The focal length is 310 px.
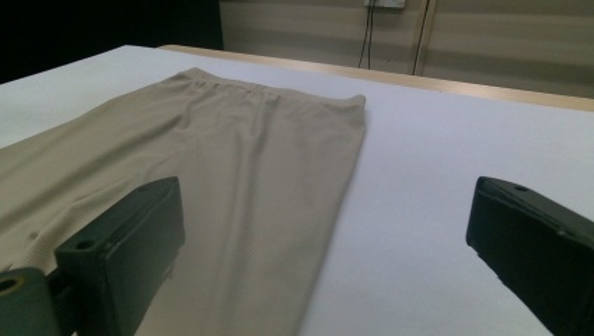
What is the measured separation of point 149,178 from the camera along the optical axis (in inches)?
10.04

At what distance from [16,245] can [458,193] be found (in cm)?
31.5

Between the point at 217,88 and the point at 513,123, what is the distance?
0.340 meters

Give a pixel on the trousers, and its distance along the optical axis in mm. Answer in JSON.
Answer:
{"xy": [231, 161], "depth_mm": 270}

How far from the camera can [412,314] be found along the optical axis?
159 mm

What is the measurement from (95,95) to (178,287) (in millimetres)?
350

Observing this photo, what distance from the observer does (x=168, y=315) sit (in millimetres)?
162

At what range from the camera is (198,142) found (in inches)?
11.74

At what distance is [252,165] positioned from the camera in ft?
0.867

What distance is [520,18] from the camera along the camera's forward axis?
119.6 centimetres

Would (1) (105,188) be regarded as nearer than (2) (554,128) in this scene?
Yes

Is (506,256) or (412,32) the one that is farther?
(412,32)

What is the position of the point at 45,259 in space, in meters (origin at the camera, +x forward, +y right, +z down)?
(0.193, -0.161, 0.059)

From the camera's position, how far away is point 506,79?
52.14 inches

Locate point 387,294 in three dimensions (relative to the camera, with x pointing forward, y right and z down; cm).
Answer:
(16.8, 5.0, 7.0)

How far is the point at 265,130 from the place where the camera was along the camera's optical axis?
31.1 cm

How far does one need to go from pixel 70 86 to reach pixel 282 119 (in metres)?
0.344

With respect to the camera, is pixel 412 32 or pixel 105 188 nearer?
pixel 105 188
